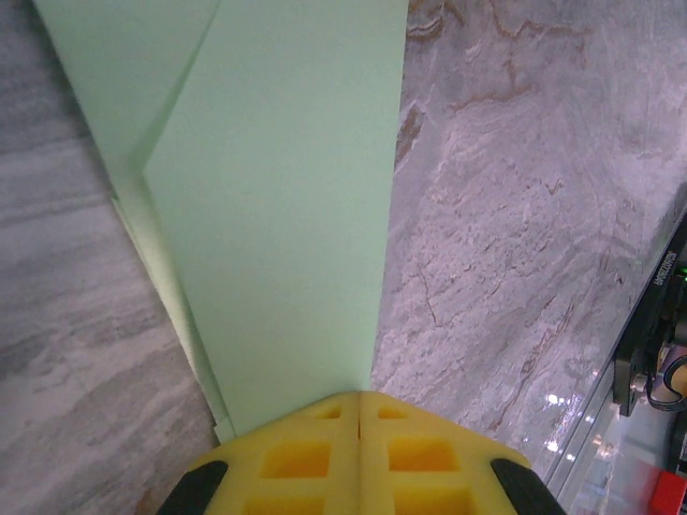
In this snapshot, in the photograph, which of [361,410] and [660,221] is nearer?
[361,410]

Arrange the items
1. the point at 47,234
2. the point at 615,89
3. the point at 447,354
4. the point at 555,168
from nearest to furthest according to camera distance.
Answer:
the point at 47,234
the point at 447,354
the point at 555,168
the point at 615,89

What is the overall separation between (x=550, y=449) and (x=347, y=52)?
21.8 centimetres

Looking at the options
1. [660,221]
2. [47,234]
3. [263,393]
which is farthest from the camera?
[660,221]

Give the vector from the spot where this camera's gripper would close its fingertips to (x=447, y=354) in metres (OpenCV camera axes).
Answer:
(0.027, -0.007, 0.028)

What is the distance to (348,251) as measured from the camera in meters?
0.081

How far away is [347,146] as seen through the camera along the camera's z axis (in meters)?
0.077

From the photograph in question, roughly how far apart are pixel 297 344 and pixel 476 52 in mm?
82

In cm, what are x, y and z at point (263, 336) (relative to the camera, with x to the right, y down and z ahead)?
(-1.4, 1.3, 7.1)

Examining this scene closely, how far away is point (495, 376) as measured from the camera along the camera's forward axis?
147mm

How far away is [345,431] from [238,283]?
31mm

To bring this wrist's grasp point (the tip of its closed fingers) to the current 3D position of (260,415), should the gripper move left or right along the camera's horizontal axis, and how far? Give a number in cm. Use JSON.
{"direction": "left", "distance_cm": 1.7}

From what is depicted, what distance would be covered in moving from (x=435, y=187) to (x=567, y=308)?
0.122m

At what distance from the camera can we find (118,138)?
0.170 ft

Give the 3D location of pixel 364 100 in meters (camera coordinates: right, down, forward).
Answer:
(0.003, -0.029, 0.078)

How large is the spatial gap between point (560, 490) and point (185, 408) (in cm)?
25.6

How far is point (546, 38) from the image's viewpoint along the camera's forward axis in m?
0.127

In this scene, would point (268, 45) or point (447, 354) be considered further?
point (447, 354)

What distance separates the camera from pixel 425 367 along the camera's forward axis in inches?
4.49

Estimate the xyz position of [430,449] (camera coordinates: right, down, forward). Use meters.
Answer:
(0.014, 0.032, 0.071)

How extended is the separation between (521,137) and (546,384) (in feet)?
0.386

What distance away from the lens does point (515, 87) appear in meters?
0.119

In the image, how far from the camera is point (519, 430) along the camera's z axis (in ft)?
0.574

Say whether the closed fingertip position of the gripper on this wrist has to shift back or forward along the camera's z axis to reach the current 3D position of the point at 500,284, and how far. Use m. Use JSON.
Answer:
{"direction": "forward", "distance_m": 0.043}

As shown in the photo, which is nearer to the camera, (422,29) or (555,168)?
(422,29)

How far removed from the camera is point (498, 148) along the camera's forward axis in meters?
0.119

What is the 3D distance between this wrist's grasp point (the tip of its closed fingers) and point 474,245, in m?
0.059
